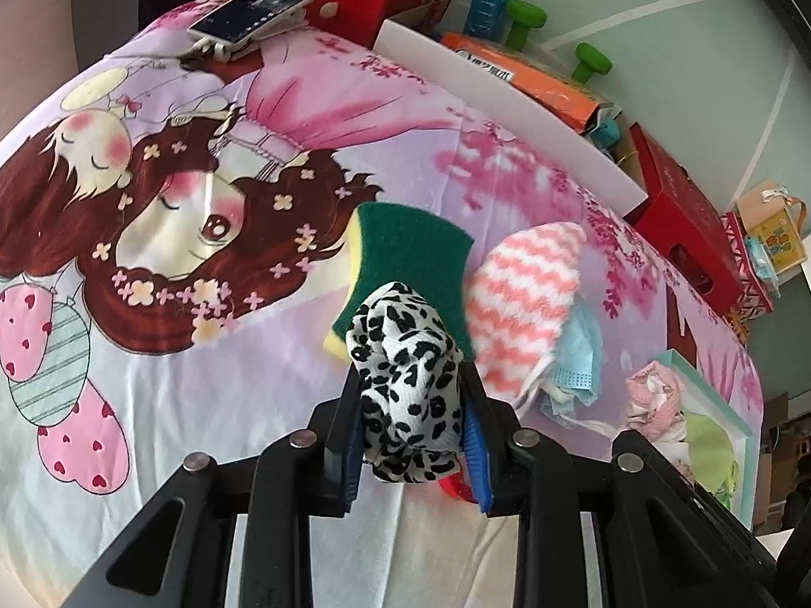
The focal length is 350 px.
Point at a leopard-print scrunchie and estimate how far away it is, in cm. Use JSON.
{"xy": [405, 358], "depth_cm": 9.6}
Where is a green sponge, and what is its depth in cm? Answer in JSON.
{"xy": [409, 246], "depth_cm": 19.8}
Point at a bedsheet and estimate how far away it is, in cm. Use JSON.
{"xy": [150, 264], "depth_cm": 16.5}
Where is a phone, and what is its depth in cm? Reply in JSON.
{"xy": [255, 10], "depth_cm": 26.3}
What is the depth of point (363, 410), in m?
0.10
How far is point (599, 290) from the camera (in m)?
0.30
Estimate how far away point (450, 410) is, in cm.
9.6
